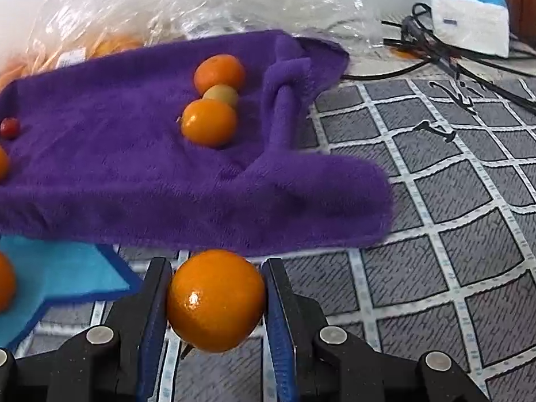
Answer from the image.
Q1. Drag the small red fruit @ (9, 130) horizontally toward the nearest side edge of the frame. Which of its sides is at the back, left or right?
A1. right

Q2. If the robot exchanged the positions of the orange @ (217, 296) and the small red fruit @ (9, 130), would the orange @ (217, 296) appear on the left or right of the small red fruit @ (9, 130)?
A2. left

